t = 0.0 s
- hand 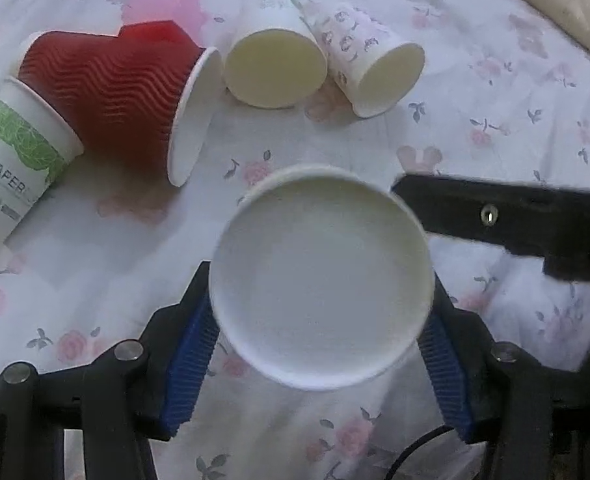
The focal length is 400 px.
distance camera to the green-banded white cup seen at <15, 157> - 7.1 in
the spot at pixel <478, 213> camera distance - 4.1 in
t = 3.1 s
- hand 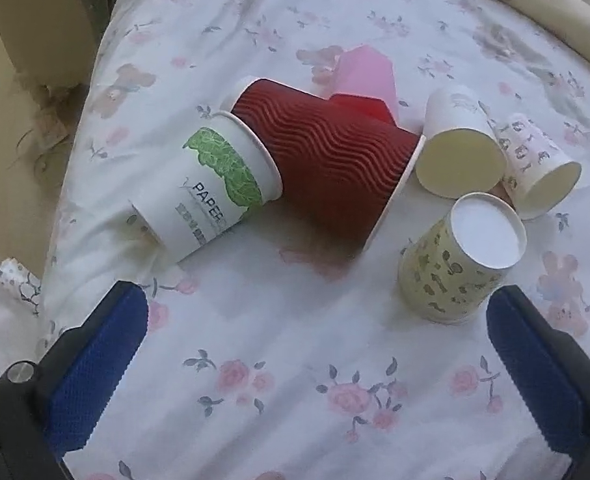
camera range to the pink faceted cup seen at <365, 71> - 11.7 in
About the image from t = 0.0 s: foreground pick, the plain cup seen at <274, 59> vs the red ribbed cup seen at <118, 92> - the red ribbed cup
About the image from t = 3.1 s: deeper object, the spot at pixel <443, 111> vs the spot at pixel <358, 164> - the spot at pixel <443, 111>
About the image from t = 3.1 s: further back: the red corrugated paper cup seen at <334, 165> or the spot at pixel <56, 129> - the spot at pixel <56, 129>
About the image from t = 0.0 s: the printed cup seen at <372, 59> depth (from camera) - 9.5 in
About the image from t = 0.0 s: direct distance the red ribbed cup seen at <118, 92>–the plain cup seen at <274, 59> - 4.2 in
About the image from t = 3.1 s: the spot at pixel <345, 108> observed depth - 9.8 in
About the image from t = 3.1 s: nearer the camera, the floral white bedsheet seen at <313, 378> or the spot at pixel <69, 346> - the spot at pixel <69, 346>
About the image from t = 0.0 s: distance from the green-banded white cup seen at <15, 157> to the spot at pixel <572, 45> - 22.4 in
